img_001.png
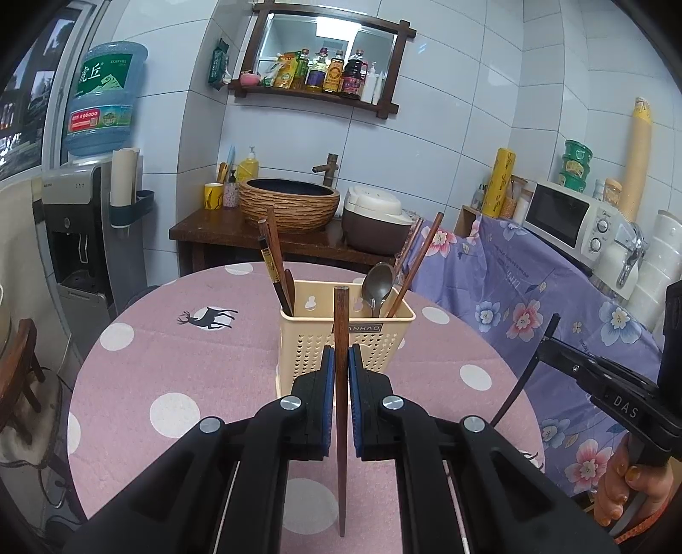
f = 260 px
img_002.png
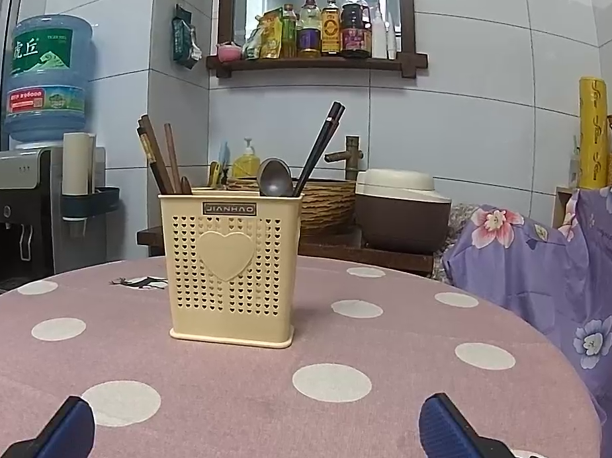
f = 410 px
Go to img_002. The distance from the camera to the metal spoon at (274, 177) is sixteen inches.
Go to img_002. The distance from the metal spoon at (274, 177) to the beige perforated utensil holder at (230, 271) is four inches.
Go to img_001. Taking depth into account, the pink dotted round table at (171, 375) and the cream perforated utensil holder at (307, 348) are nine inches apart.
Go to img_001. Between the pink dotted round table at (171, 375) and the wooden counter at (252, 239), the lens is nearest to the pink dotted round table.
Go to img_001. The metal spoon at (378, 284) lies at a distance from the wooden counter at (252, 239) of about twenty-four inches.
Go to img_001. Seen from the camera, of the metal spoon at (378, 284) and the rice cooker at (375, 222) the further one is the rice cooker.
